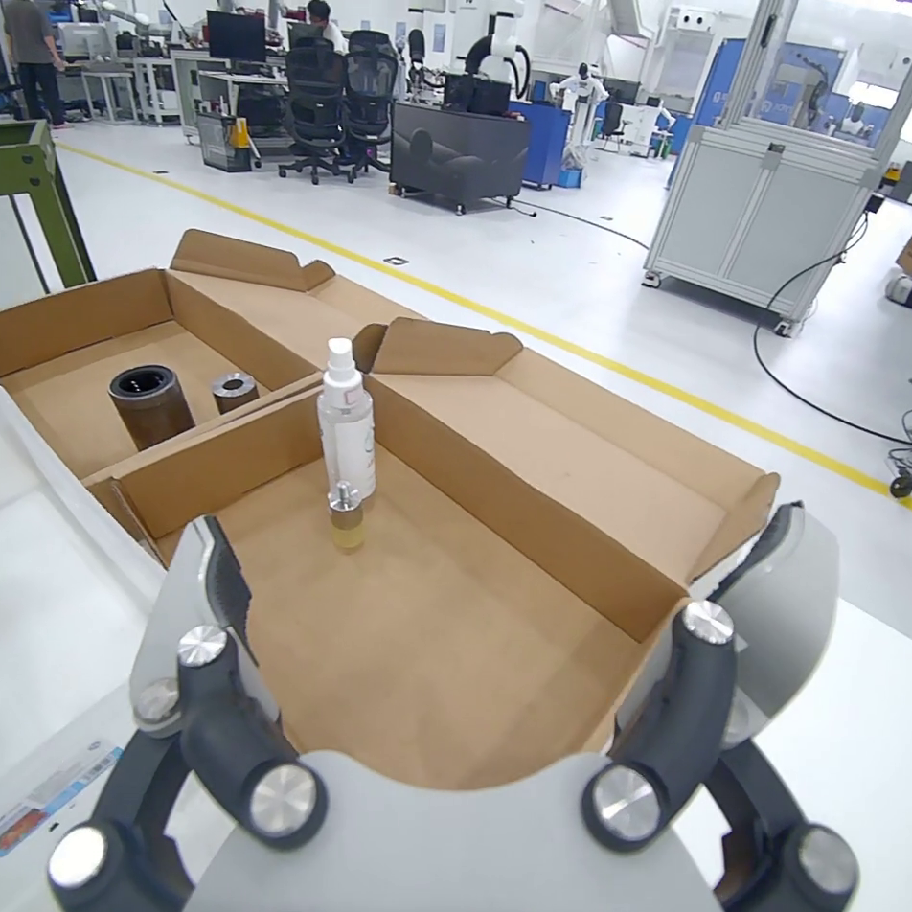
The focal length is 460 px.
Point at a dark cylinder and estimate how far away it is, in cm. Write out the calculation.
Position in the image: (149, 407)
Edges: (120, 417), (181, 389)
Size in pixels = sqrt((181 - 120)^2 + (417 - 389)^2) = 67 px
Real size ≈ 5.2 cm
Depth = focal length * real size / size in pixels = 460 * 5.2 / 67 = 35.7 cm
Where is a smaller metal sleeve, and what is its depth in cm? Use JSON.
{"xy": [234, 392], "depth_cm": 40.6}
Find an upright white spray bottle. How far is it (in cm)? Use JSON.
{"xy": [346, 421], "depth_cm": 33.3}
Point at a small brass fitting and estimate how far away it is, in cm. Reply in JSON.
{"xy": [348, 526], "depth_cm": 34.8}
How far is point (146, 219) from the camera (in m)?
2.493
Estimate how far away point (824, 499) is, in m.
1.417
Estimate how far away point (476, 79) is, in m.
2.991
